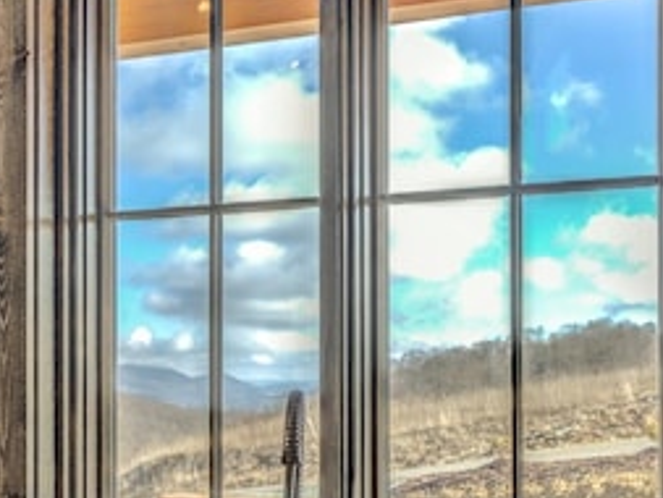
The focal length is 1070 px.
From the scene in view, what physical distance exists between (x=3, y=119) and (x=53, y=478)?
626mm

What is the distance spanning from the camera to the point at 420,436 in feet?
5.47

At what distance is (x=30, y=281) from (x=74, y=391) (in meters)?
0.21

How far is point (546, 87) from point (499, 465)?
1.90 ft

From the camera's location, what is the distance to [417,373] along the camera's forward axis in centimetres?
168

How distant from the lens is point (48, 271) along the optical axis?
192 centimetres

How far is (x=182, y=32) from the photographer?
1960mm

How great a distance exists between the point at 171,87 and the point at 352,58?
0.39 metres

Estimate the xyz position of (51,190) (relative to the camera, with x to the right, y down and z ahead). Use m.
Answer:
(-0.48, -0.10, 1.94)

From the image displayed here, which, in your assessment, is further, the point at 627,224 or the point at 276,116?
the point at 276,116

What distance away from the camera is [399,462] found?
1.68 meters

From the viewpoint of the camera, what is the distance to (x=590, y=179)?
5.16ft

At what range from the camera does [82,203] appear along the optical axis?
1.96 meters

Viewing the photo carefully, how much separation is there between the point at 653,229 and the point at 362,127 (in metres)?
0.49

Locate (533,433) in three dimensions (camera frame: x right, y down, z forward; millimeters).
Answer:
(306, 280, 1587)

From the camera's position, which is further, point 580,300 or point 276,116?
point 276,116

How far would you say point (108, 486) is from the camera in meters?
1.93

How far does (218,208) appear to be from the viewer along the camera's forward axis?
6.17 feet

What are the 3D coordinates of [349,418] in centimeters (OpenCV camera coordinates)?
(3, 27, 167)

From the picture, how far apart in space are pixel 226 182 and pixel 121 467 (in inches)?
21.5

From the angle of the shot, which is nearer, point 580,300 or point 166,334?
point 580,300
